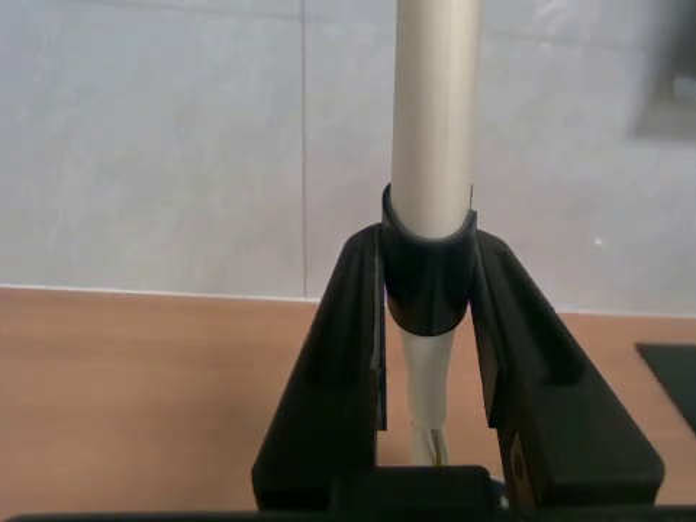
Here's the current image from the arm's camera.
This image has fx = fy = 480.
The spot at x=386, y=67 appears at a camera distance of 22.1 in.
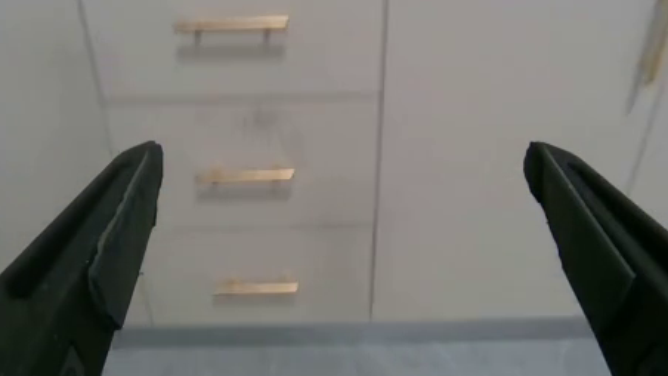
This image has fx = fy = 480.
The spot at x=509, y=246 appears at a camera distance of 34.6 in.
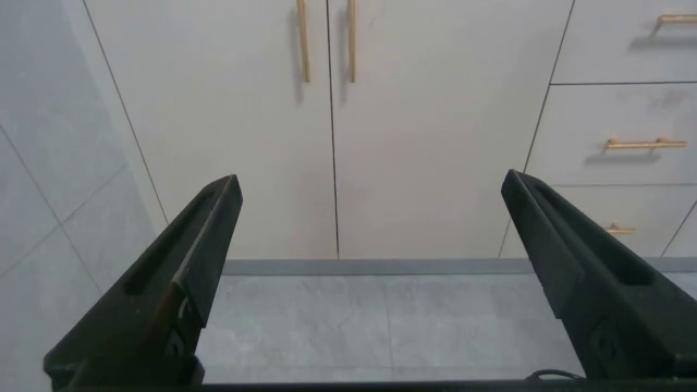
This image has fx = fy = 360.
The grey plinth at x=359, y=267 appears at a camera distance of 38.0 in.
